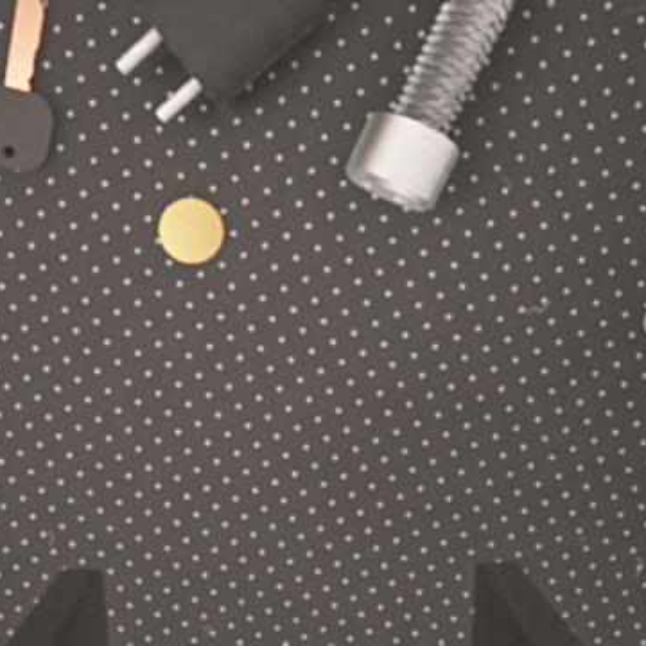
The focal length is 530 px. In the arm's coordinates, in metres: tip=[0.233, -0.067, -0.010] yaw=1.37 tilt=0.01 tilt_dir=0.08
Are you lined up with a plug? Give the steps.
Plug: pixel (221, 42)
Going straight down, the gripper lands at: (284, 444)
Gap right in the image ≈ -0.016 m
Gap up in the image ≈ 0.138 m
Image right, in the arm's axes = (cos(yaw), sin(yaw)) = (cos(1.37), sin(1.37)) = (0.199, 0.980)
Image up, in the arm's axes = (-sin(yaw), cos(yaw)) = (-0.980, 0.199)
Move = gap right · image right + gap up · image up = -0.016 · (0.199, 0.980) + 0.138 · (-0.980, 0.199) = (-0.138, 0.012) m
Target = tip + move = (0.233, -0.067) + (-0.138, 0.012) = (0.095, -0.055) m
Distance to move = √((-0.138)² + 0.012²) = 0.139 m
Lined up (within 0.02 m)? 0.139 ≥ 0.02, so no
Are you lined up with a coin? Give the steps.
Coin: pixel (191, 230)
Going straight down, the gripper lands at: (284, 444)
Gap right in the image ≈ -0.031 m
Gap up in the image ≈ 0.082 m
Image right, in the arm's axes = (cos(yaw), sin(yaw)) = (cos(1.37), sin(1.37)) = (0.199, 0.980)
Image up, in the arm's axes = (-sin(yaw), cos(yaw)) = (-0.980, 0.199)
Move = gap right · image right + gap up · image up = -0.031 · (0.199, 0.980) + 0.082 · (-0.980, 0.199) = (-0.087, -0.014) m
Target = tip + move = (0.233, -0.067) + (-0.087, -0.014) = (0.146, -0.081) m
Distance to move = √((-0.087)² + (-0.014)²) = 0.088 m
Lined up (within 0.02 m)? 0.088 ≥ 0.02, so no
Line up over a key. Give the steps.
Key: pixel (17, 103)
Going straight down, the gripper lands at: (284, 444)
Gap right in the image ≈ -0.088 m
Gap up in the image ≈ 0.126 m
Image right, in the arm's axes = (cos(yaw), sin(yaw)) = (cos(1.37), sin(1.37)) = (0.199, 0.980)
Image up, in the arm's axes = (-sin(yaw), cos(yaw)) = (-0.980, 0.199)
Move = gap right · image right + gap up · image up = -0.088 · (0.199, 0.980) + 0.126 · (-0.980, 0.199) = (-0.141, -0.061) m
Target = tip + move = (0.233, -0.067) + (-0.141, -0.061) = (0.092, -0.128) m
Distance to move = √((-0.141)² + (-0.061)²) = 0.154 m
Already lined up (within 0.02 m)? 0.154 ≥ 0.02, so no
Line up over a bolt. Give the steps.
Bolt: pixel (431, 103)
Going straight down, the gripper lands at: (284, 444)
Gap right in the image ≈ 0.047 m
Gap up in the image ≈ 0.120 m
Image right, in the arm's axes = (cos(yaw), sin(yaw)) = (cos(1.37), sin(1.37)) = (0.199, 0.980)
Image up, in the arm's axes = (-sin(yaw), cos(yaw)) = (-0.980, 0.199)
Move = gap right · image right + gap up · image up = 0.047 · (0.199, 0.980) + 0.120 · (-0.980, 0.199) = (-0.108, 0.070) m
Target = tip + move = (0.233, -0.067) + (-0.108, 0.070) = (0.125, 0.003) m
Distance to move = √((-0.108)² + 0.070²) = 0.129 m
Already lined up (within 0.02 m)? 0.129 ≥ 0.02, so no
